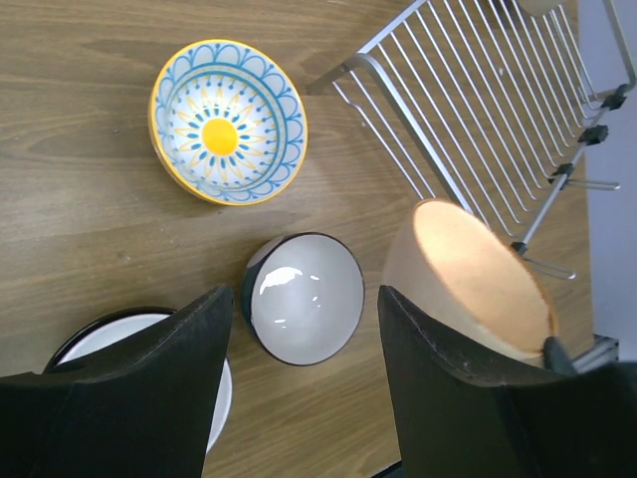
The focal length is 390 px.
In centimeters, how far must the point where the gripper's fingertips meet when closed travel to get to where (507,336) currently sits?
13.0

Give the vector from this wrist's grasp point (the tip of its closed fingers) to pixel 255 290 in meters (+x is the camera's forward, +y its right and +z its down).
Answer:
(0.159, -0.046, 0.018)

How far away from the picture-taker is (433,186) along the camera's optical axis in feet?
1.608

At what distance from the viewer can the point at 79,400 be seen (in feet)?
0.184

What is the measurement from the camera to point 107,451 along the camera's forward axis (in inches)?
2.58

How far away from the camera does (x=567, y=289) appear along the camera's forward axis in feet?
2.180

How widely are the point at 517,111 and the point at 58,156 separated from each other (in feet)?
1.902

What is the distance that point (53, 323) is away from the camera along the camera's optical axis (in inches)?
11.48

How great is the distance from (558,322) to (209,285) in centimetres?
59.4

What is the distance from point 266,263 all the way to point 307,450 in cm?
22.6

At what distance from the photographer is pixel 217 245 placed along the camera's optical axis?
1.159 feet

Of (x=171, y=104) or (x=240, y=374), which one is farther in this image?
(x=240, y=374)

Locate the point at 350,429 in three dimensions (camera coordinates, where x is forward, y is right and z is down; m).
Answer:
(0.437, 0.034, 0.209)

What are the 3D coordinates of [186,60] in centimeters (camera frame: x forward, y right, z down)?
(27.5, -9.6, -13.1)

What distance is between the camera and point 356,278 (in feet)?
1.181

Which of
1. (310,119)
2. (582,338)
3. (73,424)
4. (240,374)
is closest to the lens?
(73,424)

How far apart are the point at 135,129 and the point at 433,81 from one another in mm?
355

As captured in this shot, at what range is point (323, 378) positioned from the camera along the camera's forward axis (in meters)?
0.417

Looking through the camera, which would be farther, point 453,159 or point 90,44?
point 453,159

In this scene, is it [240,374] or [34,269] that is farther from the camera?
[240,374]

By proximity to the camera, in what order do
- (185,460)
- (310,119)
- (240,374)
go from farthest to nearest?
(310,119), (240,374), (185,460)

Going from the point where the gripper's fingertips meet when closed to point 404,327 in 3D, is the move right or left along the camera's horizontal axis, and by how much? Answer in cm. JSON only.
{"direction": "right", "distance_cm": 2.8}

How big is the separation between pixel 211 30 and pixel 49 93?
5.61 inches

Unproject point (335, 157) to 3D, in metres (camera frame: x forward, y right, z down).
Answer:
(0.415, 0.016, -0.091)

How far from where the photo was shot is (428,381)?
8.0cm

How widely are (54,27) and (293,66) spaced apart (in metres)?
0.198

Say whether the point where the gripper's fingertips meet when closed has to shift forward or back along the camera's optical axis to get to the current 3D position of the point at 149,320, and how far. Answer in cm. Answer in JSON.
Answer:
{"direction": "forward", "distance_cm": 11.1}
